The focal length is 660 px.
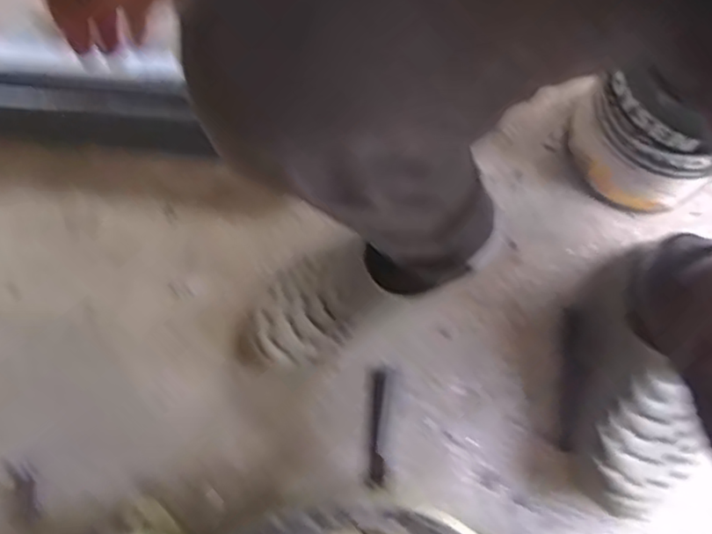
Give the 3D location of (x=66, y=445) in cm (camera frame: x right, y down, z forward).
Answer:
(-28.4, 17.5, 64.2)

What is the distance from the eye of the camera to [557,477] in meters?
0.64

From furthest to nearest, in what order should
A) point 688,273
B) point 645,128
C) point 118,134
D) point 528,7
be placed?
point 118,134
point 645,128
point 688,273
point 528,7

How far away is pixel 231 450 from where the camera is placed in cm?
65.0

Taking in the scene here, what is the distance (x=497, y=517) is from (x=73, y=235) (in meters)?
0.54

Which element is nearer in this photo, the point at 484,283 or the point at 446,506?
the point at 446,506

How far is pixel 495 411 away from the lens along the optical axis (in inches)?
26.78

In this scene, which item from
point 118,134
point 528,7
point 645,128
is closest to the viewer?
point 528,7

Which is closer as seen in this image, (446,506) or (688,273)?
(688,273)

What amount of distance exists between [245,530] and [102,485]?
6.34 inches

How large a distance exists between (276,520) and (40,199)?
0.45 metres

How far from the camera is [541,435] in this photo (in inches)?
26.09

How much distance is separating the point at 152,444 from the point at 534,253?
17.94 inches

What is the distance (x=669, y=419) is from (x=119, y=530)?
53.2 centimetres

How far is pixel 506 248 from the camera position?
2.423 ft

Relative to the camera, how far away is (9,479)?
2.112 ft

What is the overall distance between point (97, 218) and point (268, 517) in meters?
0.38

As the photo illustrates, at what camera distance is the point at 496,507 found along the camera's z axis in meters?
0.65

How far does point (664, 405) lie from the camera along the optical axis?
61.7cm

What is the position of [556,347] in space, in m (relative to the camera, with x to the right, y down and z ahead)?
(0.214, 0.086, 0.700)

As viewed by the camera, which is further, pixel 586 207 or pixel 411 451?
pixel 586 207

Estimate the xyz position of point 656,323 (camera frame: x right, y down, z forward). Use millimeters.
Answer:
(259, 49, 566)

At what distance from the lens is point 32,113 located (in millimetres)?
722
